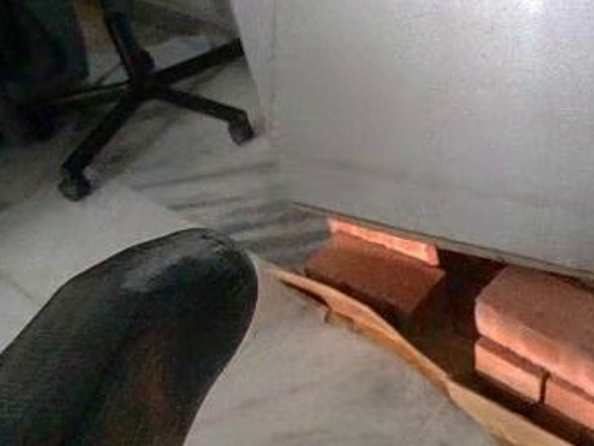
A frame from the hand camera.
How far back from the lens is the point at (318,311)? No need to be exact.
1.04 m
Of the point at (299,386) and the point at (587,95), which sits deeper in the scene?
the point at (299,386)
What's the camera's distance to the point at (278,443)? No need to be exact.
0.90 m
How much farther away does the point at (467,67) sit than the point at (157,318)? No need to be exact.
0.56 m
